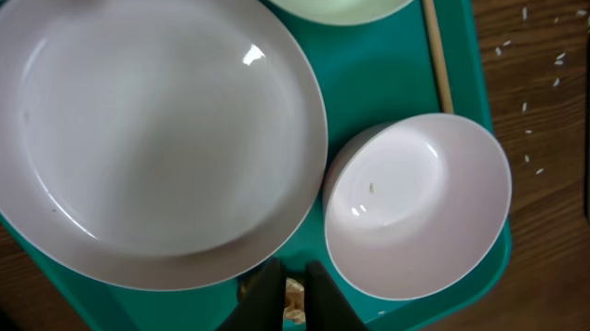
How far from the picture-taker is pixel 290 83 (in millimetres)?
185

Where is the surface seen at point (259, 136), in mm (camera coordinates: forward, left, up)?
(192, 23, 19)

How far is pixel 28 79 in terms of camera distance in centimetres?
15.8

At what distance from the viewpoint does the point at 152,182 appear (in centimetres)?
18.9

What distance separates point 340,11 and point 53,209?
0.677ft

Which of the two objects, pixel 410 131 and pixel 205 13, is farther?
pixel 410 131

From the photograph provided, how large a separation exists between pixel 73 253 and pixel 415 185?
0.230 metres

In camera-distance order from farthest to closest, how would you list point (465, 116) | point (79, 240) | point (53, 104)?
point (465, 116)
point (79, 240)
point (53, 104)

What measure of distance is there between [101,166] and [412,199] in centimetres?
20.9

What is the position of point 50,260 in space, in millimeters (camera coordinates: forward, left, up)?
(184, 150, -59)

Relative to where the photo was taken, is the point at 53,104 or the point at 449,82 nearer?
the point at 53,104

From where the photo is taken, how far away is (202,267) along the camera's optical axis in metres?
0.205

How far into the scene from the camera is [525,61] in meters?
0.214

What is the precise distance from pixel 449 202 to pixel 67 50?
0.832 ft

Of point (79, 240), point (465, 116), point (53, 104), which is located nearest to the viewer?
point (53, 104)

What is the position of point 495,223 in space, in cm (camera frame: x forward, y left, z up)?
(19.8, -13.3, -3.9)

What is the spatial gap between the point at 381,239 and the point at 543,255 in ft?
0.566

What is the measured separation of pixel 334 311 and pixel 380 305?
0.221 meters

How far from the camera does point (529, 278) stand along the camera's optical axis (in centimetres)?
27.8

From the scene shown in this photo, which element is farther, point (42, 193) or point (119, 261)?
point (119, 261)

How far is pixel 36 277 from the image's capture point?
0.201 meters

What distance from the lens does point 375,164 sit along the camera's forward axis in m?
0.210

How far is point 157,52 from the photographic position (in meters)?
0.170
